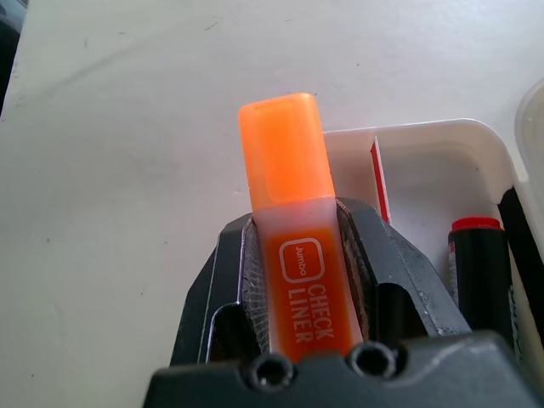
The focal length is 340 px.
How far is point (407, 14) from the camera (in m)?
0.19
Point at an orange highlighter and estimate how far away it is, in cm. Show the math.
Pixel: (286, 145)
Edges: (258, 233), (336, 222)
Size in pixels = √((336 − 258)² + (233 − 222)²) = 79 px
Physical size ≈ 2.2 cm
Depth = focal length × physical size / size in pixels = 340 × 2.2 / 79 = 9.5 cm
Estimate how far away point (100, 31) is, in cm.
21.5
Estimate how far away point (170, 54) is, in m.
0.20
